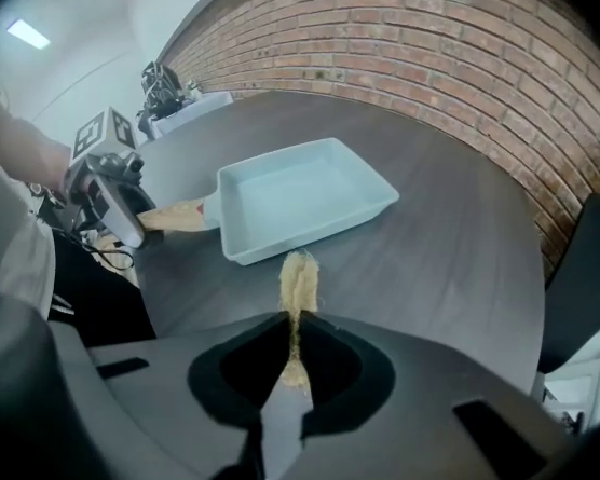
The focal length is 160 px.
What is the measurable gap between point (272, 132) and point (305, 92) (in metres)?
0.48

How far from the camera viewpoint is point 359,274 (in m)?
0.17

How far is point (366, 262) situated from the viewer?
174mm

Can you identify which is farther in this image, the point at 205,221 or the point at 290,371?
the point at 205,221

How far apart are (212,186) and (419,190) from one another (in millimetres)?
352

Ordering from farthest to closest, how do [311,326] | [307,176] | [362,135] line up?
[362,135] → [307,176] → [311,326]

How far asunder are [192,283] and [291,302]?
13.3 centimetres

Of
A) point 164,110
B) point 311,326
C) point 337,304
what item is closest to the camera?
point 311,326

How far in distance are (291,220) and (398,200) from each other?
0.529 feet

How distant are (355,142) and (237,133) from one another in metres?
0.30

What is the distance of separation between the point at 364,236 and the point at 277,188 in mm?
141

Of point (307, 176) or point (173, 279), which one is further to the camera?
point (307, 176)

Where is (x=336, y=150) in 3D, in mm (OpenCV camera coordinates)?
(63, -152, 253)

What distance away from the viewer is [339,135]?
1.077 ft

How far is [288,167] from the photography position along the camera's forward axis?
262 mm

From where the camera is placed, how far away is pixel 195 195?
0.808 feet

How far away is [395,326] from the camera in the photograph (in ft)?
0.46

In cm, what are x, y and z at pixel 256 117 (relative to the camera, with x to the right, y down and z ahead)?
(-13.6, -38.9, 42.9)

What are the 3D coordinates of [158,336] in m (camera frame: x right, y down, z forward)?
(-0.159, 0.112, 0.135)

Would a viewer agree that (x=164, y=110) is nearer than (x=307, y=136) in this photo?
No

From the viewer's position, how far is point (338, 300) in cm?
15.6

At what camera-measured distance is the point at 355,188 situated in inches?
9.03

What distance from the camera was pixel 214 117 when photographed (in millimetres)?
492
